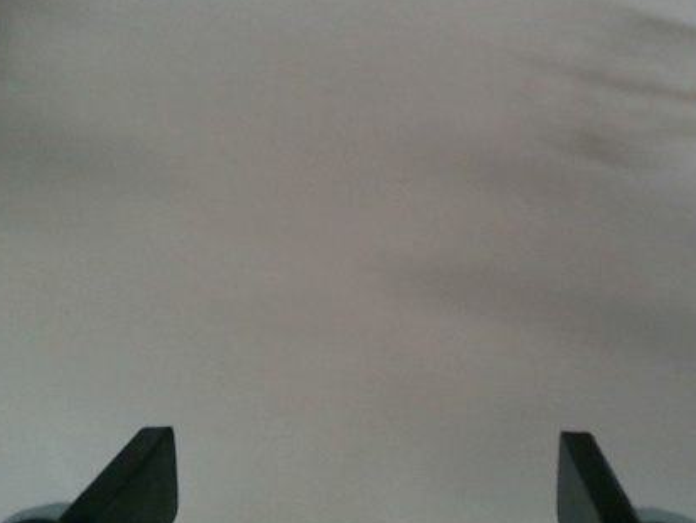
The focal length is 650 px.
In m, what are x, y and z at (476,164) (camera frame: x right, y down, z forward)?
(0.091, -0.069, 0.451)

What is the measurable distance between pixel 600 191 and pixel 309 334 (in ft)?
0.805

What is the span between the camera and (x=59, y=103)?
46.2cm

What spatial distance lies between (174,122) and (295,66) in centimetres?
9.4

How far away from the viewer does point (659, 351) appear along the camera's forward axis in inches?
19.65

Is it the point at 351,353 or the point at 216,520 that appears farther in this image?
the point at 216,520

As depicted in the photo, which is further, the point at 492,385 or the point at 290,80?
the point at 492,385

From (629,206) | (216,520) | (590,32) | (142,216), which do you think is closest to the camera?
(590,32)

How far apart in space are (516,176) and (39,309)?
1.235 ft

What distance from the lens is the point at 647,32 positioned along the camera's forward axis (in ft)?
1.328

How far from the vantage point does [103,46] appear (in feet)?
1.454

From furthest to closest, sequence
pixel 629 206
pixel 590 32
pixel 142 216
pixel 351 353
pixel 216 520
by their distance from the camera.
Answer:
pixel 216 520
pixel 351 353
pixel 142 216
pixel 629 206
pixel 590 32

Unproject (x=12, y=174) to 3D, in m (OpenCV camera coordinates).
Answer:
(-0.238, -0.063, 0.487)

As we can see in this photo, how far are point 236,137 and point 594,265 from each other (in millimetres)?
277

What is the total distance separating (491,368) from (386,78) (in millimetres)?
241

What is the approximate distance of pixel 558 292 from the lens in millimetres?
486

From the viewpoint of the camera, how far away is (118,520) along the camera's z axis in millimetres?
130

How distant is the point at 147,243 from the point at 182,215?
0.037 m

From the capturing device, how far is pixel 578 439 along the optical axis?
13.7 cm

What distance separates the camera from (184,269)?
506mm

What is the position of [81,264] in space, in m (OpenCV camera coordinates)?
(-0.198, 0.001, 0.511)

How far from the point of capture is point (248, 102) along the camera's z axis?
17.68 inches

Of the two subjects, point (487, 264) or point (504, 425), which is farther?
point (504, 425)
